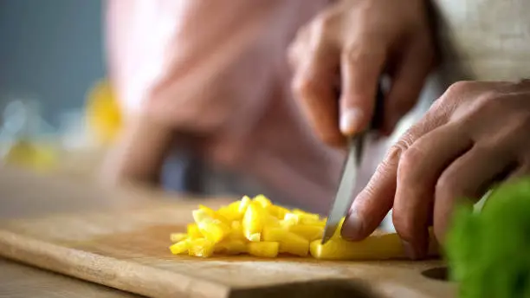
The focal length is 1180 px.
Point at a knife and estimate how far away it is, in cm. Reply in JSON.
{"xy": [351, 170], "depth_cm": 76.0}
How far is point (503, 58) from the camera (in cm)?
77.4
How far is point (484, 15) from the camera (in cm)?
78.2
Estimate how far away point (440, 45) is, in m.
0.847
